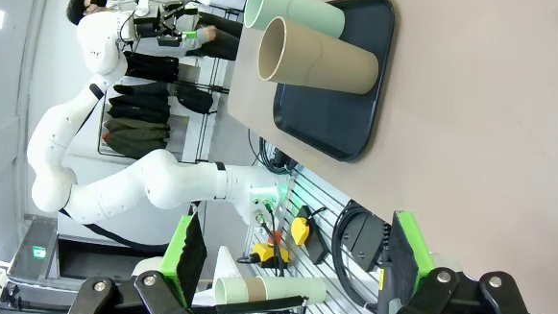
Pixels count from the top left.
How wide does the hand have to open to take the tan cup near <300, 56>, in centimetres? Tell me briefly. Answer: The tan cup near <300, 56> is roughly 7.2 centimetres across.
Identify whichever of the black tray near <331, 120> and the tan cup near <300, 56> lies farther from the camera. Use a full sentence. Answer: For the black tray near <331, 120> versus the tan cup near <300, 56>, the deeper object is the black tray.
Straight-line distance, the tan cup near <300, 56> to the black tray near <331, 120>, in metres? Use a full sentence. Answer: Taking depth into account, the tan cup near <300, 56> and the black tray near <331, 120> are 0.189 metres apart.
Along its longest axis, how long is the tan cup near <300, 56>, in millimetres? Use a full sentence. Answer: Lengthwise, the tan cup near <300, 56> comes in at around 169 millimetres.
